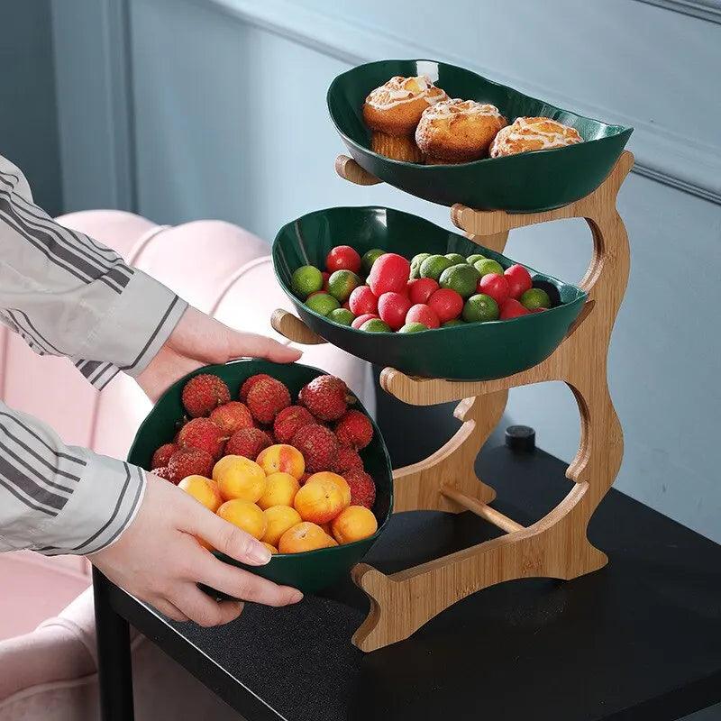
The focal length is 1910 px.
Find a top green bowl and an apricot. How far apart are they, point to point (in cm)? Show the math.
Top green bowl: pixel (485, 174), depth ~ 143.6 cm
Apricot: pixel (304, 538), depth ~ 144.3 cm
Difference in the image plane ~ 30.6 cm
Depth difference = 144.3 - 143.6 = 0.7 cm
Total distance = sqrt(difference in the image plane**2 + depth difference**2) = sqrt(30.6**2 + 0.7**2) = 30.6 cm
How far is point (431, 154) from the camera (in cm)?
149.6
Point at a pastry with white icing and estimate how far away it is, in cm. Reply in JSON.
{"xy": [533, 136], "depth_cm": 145.1}
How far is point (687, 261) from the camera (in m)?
1.82
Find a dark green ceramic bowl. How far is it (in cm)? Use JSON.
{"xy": [424, 345], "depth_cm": 143.7}
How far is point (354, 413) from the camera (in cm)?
157.2
